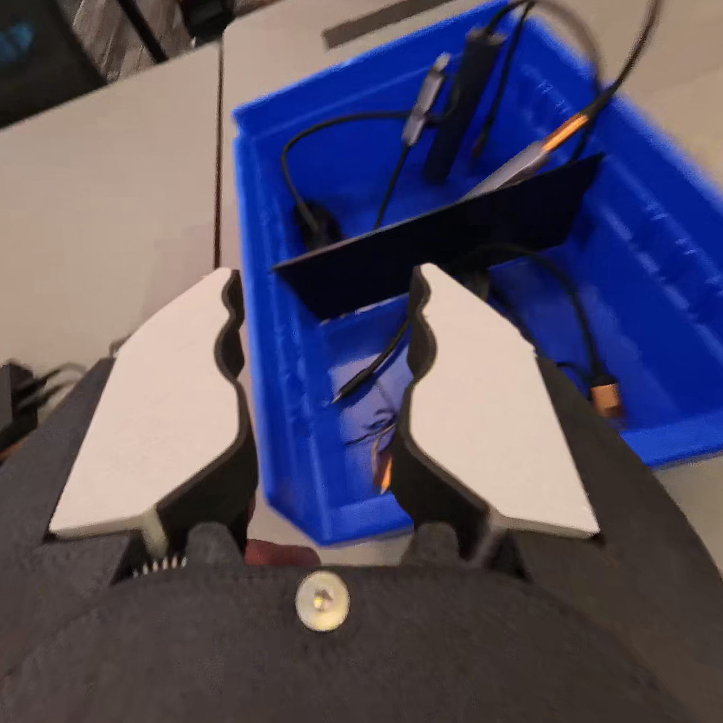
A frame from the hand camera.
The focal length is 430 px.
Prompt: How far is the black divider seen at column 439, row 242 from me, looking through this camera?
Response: 26.7cm

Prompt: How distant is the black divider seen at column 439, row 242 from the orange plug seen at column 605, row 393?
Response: 12.3cm

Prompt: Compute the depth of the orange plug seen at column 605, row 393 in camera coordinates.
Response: 24.3cm

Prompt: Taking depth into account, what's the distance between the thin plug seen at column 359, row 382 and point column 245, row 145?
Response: 18.9cm

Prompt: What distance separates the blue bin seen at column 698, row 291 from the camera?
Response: 21.0cm

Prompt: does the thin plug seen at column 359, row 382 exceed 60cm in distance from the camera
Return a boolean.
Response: false

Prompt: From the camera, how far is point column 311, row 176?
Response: 35.0cm

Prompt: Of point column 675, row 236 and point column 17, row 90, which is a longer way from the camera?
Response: point column 17, row 90

